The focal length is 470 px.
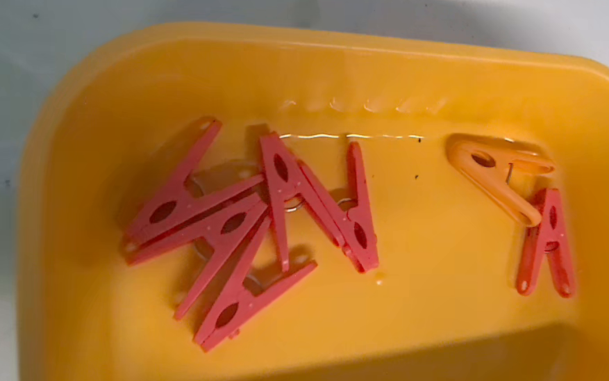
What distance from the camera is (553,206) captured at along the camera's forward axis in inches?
9.11

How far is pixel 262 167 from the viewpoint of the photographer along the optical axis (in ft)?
0.701

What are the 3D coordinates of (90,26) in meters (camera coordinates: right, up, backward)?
(-0.084, 0.063, -0.217)

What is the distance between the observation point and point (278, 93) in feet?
0.644

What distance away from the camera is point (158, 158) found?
20.9 cm

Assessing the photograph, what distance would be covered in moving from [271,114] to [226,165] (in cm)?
2.9

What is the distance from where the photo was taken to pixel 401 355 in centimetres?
21.8

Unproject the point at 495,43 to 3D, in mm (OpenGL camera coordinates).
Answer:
(109, 78, -252)

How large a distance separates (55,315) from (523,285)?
0.202 m

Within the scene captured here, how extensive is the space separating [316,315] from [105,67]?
0.124 meters

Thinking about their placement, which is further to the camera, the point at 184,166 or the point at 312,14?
the point at 312,14

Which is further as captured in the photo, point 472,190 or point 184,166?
point 472,190

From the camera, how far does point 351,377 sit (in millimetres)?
213

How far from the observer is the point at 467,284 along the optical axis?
22.8cm

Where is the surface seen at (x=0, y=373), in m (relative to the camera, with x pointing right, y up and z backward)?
(-0.109, -0.064, -0.196)

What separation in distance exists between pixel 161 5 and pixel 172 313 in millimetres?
124

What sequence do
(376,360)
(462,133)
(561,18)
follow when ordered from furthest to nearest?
(561,18)
(462,133)
(376,360)

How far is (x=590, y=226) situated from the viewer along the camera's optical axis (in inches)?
8.79

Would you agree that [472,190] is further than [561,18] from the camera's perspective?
No

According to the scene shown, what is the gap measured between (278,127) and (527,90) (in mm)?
115

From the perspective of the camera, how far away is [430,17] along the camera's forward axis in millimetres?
246

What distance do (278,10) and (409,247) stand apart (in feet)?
0.406

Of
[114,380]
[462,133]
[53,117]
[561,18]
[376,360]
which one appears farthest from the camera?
[561,18]
